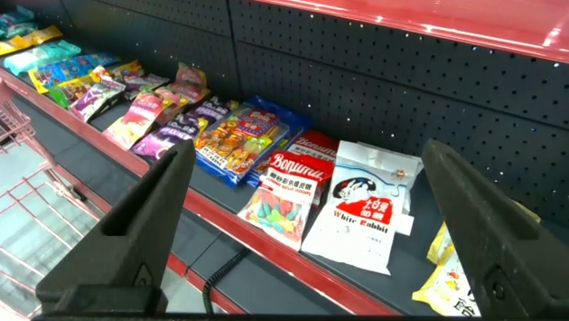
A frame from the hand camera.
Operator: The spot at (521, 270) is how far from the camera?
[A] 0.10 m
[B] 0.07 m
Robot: [B]
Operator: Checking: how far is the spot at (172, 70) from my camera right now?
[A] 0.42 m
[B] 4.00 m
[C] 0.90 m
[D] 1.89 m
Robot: [C]
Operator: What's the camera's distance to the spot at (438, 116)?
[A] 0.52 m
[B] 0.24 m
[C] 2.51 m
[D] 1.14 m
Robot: [A]
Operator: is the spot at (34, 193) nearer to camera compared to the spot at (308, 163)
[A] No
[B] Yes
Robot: [A]
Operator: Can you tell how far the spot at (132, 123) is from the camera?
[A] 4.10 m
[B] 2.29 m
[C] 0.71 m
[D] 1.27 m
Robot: [C]
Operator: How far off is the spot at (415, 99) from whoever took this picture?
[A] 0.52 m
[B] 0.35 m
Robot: [A]
